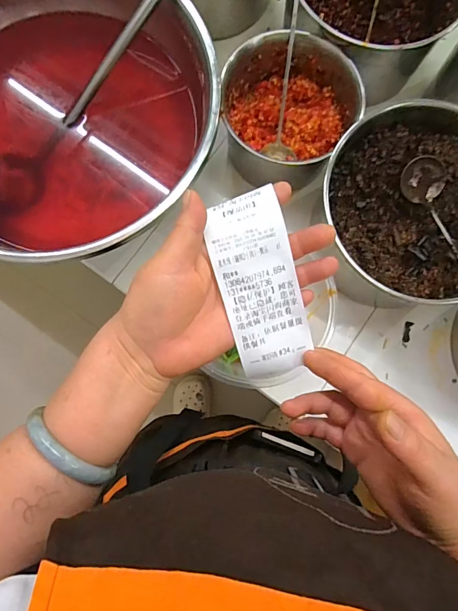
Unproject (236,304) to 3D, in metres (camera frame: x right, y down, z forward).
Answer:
(0.005, -0.001, 0.288)

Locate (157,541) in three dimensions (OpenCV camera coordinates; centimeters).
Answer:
(-3.4, 11.1, 19.1)

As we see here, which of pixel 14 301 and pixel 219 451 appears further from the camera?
pixel 14 301

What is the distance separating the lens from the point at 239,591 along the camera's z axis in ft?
0.568

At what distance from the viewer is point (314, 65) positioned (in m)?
0.491

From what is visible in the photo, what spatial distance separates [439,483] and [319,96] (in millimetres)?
455

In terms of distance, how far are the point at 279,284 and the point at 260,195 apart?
0.063 m

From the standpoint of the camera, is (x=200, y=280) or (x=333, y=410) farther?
(x=333, y=410)

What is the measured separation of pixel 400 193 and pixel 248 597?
43.5 centimetres

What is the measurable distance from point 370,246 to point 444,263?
82 mm

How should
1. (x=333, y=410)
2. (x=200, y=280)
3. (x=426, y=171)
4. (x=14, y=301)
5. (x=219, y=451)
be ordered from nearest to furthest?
(x=200, y=280), (x=333, y=410), (x=219, y=451), (x=426, y=171), (x=14, y=301)

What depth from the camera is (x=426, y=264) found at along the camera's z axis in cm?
45.9

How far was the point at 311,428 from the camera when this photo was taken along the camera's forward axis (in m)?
0.328

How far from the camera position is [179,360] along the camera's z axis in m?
0.272

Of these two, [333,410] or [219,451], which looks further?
[219,451]

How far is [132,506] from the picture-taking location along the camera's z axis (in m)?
0.213

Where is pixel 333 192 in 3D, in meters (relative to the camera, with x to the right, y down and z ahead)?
(0.119, -0.129, 0.460)

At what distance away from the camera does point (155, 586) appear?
17.1cm

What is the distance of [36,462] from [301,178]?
0.449 meters

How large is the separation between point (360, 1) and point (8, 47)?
1.510ft

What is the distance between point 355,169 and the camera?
458 millimetres

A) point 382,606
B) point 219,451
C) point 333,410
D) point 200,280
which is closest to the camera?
point 382,606

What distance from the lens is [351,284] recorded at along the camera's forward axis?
52.1cm
